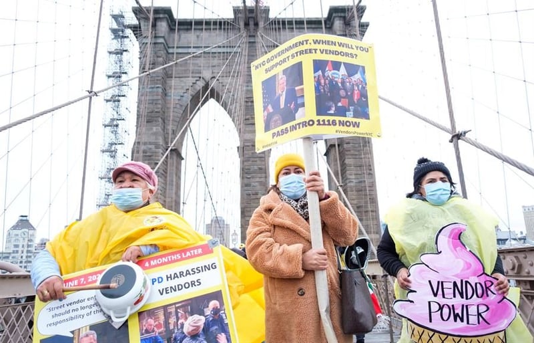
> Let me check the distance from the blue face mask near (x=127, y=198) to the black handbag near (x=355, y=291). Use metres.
about 1.188m
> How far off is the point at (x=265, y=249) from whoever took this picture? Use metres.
about 2.097m
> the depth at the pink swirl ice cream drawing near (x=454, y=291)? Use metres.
about 2.107m
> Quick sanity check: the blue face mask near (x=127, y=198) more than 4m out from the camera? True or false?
false
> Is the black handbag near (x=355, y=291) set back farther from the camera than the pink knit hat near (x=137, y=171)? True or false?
false
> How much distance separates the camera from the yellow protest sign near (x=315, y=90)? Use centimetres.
about 217.9cm
